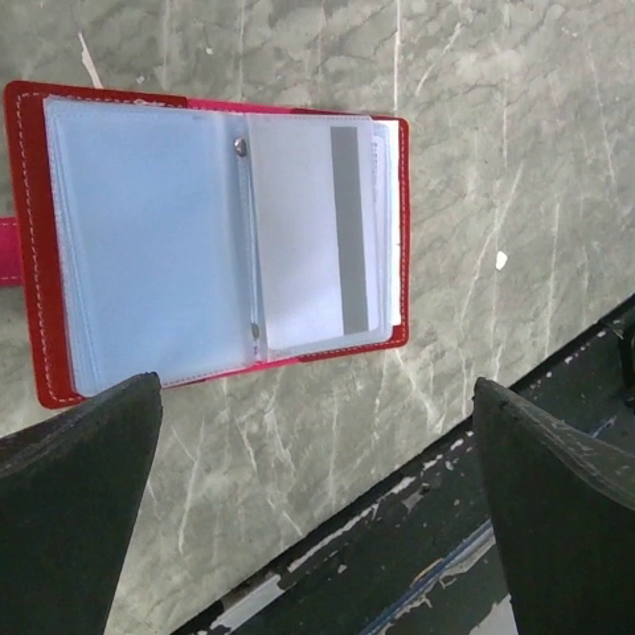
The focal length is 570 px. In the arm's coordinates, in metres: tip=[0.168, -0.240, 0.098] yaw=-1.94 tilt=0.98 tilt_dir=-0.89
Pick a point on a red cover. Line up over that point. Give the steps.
Red cover: pixel (25, 93)
Where the gripper would land: (201, 353)
Offset right in the image ≈ -0.054 m
Offset up in the image ≈ 0.084 m
Image right, in the arm's axes = (cos(yaw), sin(yaw)) = (cos(-1.94), sin(-1.94)) = (-0.361, -0.933)
Image up, in the arm's axes = (-sin(yaw), cos(yaw)) = (0.933, -0.361)
Move = offset right × image right + offset up × image up = -0.054 × (-0.361, -0.933) + 0.084 × (0.933, -0.361) = (0.098, 0.020) m
Target = tip + move = (0.168, -0.240) + (0.098, 0.020) = (0.266, -0.220) m
Length of the move = √(0.098² + 0.020²) = 0.100 m
Lined up before the move (within 0.02 m)? 0.100 ≥ 0.02, so no
